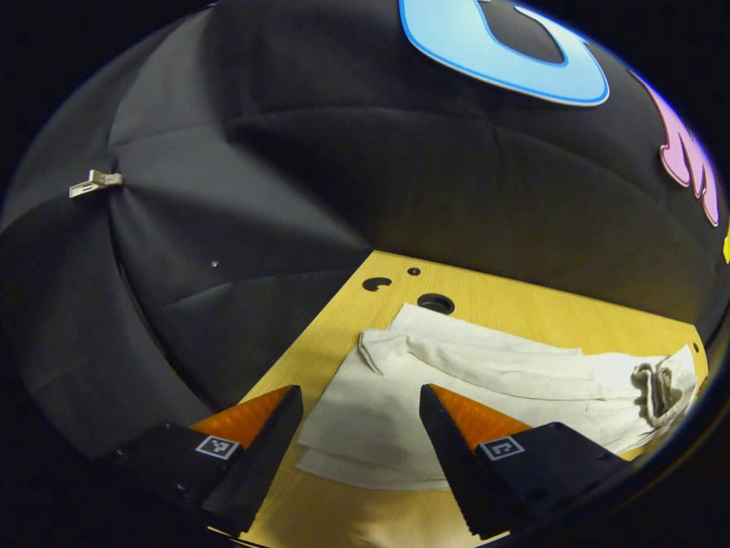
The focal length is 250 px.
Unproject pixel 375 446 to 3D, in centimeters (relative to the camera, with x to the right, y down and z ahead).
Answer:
(0.9, 15.8, 15.4)

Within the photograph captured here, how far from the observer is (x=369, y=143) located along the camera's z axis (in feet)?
0.986

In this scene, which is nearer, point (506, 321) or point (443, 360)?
point (443, 360)

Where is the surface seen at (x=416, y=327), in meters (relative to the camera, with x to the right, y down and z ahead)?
(0.064, 0.075, 0.293)

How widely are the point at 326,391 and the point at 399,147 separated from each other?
0.341 meters

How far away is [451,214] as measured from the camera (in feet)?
1.151

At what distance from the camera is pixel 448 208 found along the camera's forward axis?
0.344 metres

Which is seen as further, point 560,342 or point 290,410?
point 560,342

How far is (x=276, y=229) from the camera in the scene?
1.371 feet

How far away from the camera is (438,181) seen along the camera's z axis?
315mm

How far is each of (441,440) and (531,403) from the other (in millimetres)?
163

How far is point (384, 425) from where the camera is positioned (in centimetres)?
17.4

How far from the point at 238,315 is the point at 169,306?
150mm

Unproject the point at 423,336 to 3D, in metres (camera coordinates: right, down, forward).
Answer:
(0.067, 0.081, 0.270)

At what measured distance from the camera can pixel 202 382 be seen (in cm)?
41.4

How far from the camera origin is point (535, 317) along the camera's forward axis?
1.023ft

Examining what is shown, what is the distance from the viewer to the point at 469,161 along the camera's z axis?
27.6cm

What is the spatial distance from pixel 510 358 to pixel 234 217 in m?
0.482

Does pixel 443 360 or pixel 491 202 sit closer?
pixel 443 360

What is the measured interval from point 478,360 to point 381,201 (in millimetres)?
290

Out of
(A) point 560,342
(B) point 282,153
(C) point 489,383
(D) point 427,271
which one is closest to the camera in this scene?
(C) point 489,383

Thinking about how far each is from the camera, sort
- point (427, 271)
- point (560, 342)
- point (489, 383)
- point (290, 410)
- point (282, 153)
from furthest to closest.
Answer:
point (427, 271) → point (282, 153) → point (560, 342) → point (489, 383) → point (290, 410)

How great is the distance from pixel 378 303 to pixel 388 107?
30.3 centimetres
